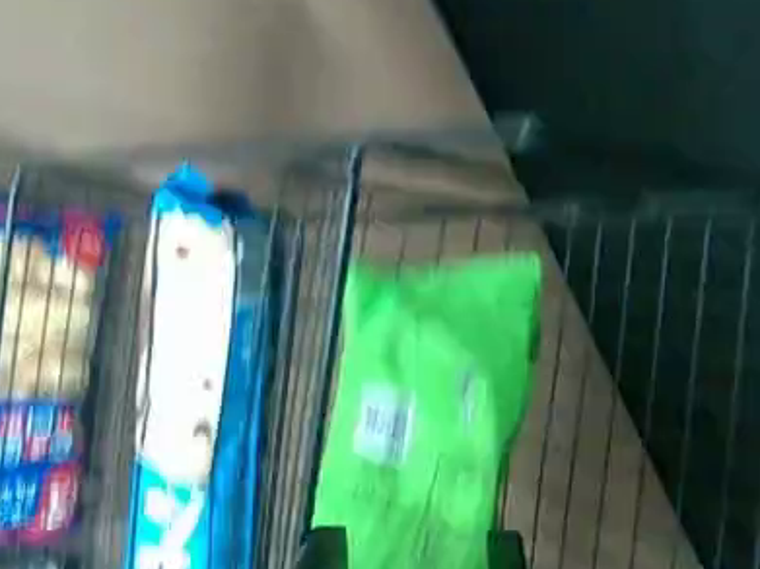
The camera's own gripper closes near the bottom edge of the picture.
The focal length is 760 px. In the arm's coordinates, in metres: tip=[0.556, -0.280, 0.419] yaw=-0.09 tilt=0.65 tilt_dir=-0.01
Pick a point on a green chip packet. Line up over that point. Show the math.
Green chip packet: at (426, 513)
Spot straight below the gripper: (323, 509)
Gap right in the image ≈ 0.015 m
Gap up in the image ≈ 0.002 m
Image right, in the arm's axes = (cos(yaw), sin(yaw)) = (cos(-0.09), sin(-0.09)) = (0.996, -0.090)
Image up, in the arm's axes = (-sin(yaw), cos(yaw)) = (0.090, 0.996)
Move = gap right × image right + gap up × image up = 0.015 × (0.996, -0.090) + 0.002 × (0.090, 0.996) = (0.015, 0.001) m
Goal = tip + move = (0.556, -0.280) + (0.015, 0.001) = (0.571, -0.279) m
Length of the move = √(0.015² + 0.001²) = 0.015 m
Lined up already (within 0.02 m)? 0.015 < 0.02, so yes
